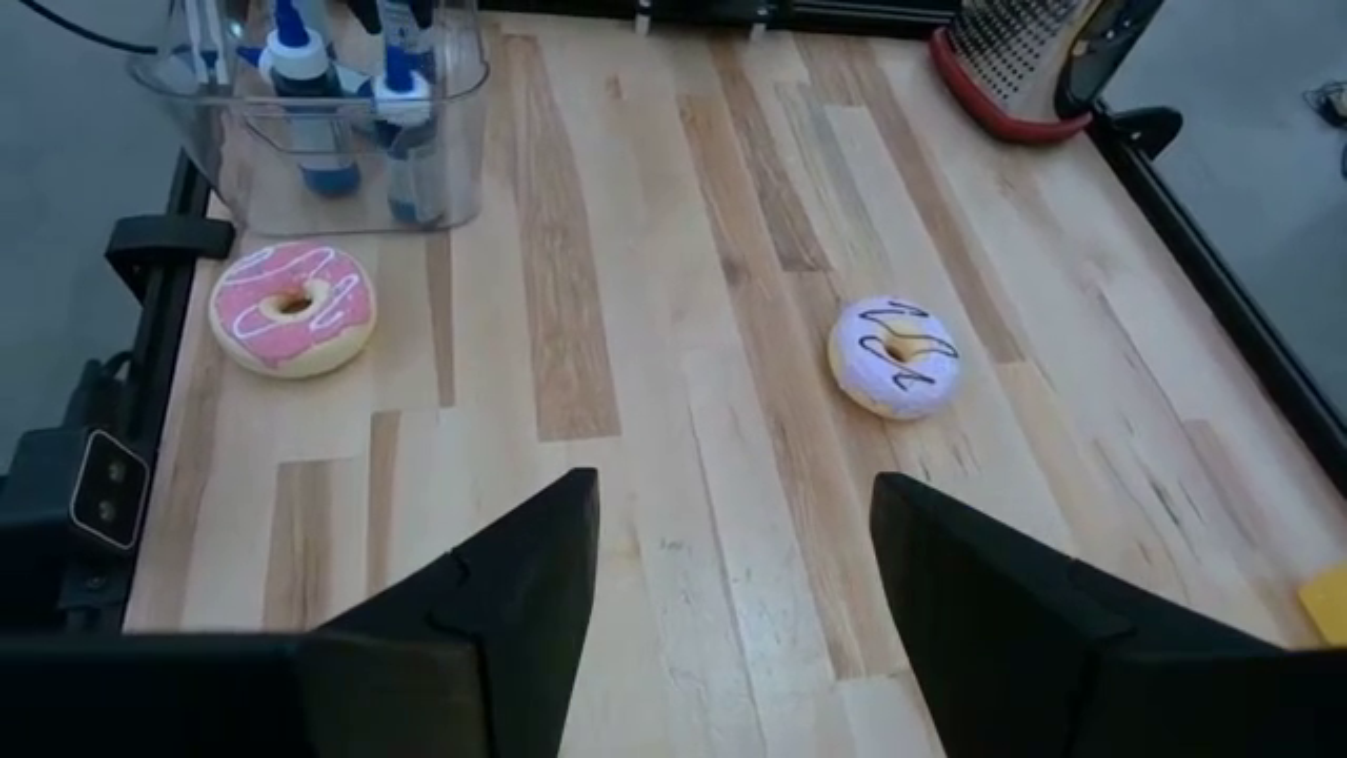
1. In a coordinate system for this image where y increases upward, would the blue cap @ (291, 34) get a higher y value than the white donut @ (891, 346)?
yes
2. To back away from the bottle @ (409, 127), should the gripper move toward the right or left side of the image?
right
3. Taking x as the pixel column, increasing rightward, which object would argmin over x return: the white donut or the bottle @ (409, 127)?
the bottle
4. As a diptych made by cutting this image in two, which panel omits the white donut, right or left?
left
